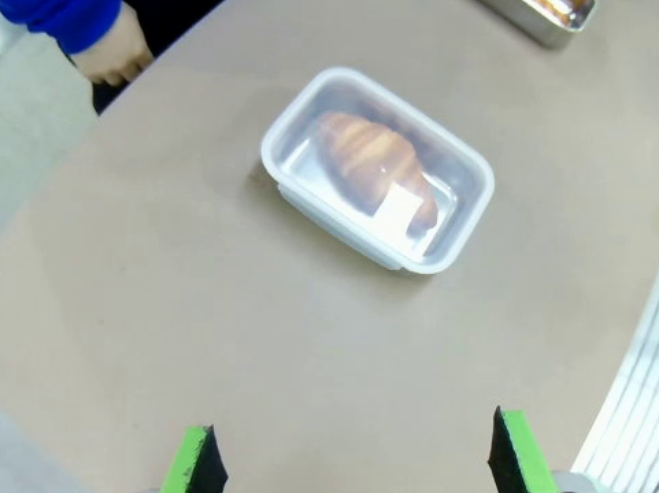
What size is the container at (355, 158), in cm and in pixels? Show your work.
True size ≈ 19.5 cm
Opposite edges: (285, 110), (468, 236)
Size in pixels = √((468 - 285)² + (236 - 110)²) = 222 px
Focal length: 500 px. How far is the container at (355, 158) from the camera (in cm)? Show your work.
Distance from the camera = focal length × true size / size in pixels = 500 × 19.5 / 222 = 43.9 cm
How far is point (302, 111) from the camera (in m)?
0.426
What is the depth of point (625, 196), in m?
0.536
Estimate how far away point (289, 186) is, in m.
0.403
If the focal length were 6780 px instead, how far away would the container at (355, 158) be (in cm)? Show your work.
Distance from the camera = focal length × true size / size in pixels = 6780 × 19.5 / 222 = 595.5 cm
